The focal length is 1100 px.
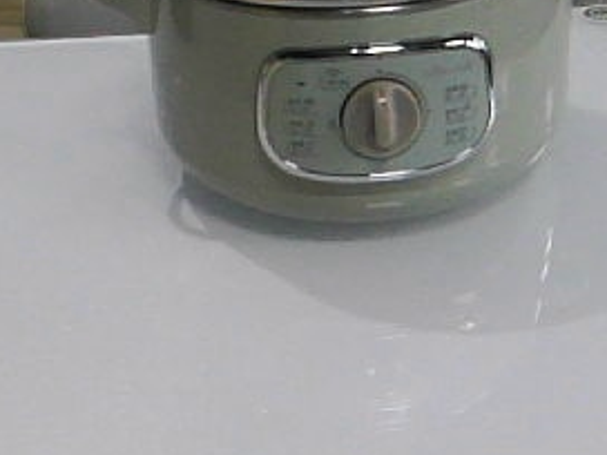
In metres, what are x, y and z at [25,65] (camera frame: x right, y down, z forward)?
(-0.204, -0.118, 0.813)

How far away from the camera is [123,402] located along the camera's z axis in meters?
0.51

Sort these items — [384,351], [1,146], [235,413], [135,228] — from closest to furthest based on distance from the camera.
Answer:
1. [235,413]
2. [384,351]
3. [135,228]
4. [1,146]

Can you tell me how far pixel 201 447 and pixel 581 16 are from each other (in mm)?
503

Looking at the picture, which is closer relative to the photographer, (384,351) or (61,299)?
(384,351)

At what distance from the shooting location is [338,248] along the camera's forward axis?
0.60m

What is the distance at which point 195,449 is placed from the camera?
48.0 cm

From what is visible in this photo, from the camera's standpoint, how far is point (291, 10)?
52.9 cm

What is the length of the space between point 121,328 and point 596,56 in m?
0.41

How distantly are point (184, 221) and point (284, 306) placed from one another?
10.3 cm

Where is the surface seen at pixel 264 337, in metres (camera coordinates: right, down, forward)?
(-0.019, 0.055, 0.543)

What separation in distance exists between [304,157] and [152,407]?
149 millimetres

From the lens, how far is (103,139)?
72.2 centimetres

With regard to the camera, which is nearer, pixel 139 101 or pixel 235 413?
pixel 235 413

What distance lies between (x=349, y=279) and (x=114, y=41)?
13.84 inches

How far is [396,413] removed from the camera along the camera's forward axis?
0.49 metres

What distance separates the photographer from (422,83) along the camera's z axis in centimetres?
54.0

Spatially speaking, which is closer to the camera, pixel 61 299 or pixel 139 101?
pixel 61 299

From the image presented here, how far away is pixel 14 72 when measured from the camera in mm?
807

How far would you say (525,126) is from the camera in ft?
1.95

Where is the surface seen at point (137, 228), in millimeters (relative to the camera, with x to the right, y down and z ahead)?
(-96, 1, 633)

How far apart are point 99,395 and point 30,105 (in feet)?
1.03

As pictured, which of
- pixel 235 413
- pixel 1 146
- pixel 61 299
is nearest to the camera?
pixel 235 413
